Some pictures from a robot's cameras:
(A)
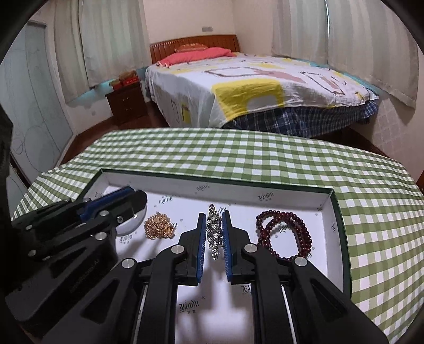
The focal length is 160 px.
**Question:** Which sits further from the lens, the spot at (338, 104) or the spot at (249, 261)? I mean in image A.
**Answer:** spot at (338, 104)

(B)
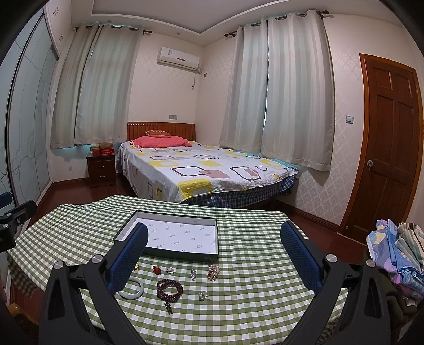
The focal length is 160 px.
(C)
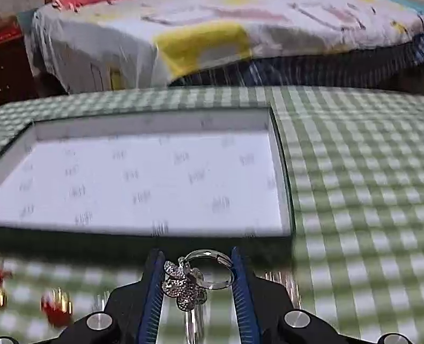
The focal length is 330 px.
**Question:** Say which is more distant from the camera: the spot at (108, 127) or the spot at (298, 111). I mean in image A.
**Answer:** spot at (108, 127)

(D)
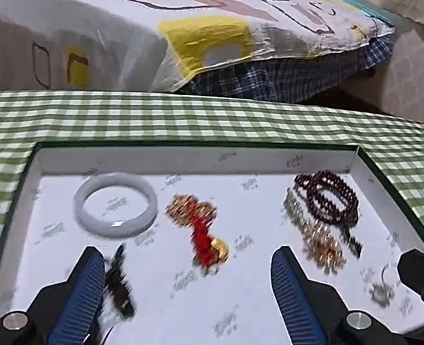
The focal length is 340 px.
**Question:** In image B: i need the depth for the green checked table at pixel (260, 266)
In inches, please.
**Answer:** 16.5

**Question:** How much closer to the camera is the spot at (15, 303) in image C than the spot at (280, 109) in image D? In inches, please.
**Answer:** 11.8

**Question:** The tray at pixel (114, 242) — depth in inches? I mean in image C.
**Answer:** 9.0

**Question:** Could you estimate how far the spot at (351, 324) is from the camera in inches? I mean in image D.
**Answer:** 2.9

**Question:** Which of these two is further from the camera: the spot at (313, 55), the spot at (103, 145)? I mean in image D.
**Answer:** spot at (313, 55)

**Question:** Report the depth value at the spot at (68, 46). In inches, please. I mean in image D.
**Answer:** 24.6

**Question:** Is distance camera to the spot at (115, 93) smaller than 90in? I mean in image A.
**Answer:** yes

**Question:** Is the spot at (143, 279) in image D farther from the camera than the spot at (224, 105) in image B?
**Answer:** no

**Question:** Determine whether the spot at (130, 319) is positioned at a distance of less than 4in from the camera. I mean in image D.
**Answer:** no

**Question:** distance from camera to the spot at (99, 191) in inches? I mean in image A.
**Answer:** 8.5

